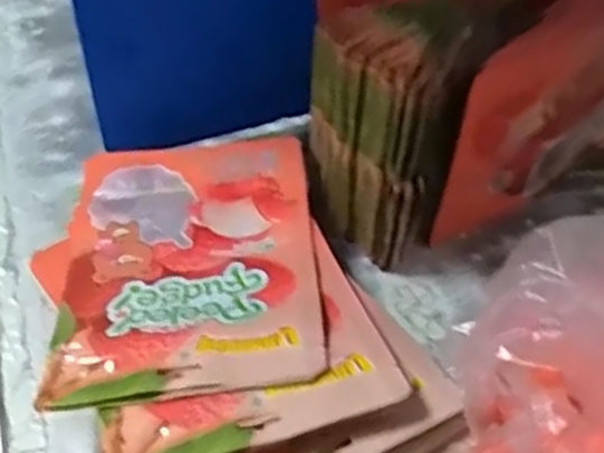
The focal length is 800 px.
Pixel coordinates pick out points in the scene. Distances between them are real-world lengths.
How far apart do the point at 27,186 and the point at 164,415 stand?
0.286m

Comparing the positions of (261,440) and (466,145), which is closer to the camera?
(261,440)

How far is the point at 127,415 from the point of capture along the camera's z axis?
0.411m

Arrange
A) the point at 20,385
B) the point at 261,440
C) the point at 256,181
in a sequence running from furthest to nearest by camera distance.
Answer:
the point at 256,181, the point at 20,385, the point at 261,440

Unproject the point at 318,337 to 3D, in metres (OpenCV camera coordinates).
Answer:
(0.009, 0.061, 0.437)

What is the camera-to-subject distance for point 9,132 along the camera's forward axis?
673 millimetres

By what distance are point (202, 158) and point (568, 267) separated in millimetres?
273

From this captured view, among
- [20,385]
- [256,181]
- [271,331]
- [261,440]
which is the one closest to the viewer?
[261,440]

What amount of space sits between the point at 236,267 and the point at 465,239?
0.173 meters

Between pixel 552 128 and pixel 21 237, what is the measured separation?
0.385 meters

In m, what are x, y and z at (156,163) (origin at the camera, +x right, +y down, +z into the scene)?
(-0.106, -0.046, 0.576)

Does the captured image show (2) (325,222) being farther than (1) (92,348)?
Yes

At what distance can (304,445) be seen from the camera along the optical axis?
40.6 centimetres

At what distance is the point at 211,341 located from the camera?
0.438 m

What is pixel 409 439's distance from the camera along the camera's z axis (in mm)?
410

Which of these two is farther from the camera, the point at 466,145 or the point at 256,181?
the point at 256,181

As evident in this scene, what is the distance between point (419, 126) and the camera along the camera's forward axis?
1.499ft

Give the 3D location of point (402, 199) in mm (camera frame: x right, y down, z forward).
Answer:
(64, -17, 510)

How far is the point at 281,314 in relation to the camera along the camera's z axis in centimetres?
45.6

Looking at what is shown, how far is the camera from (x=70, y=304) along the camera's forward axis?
483 mm

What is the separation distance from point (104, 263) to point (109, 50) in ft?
0.516

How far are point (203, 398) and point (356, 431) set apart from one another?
8.0 cm

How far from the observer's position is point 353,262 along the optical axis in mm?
565
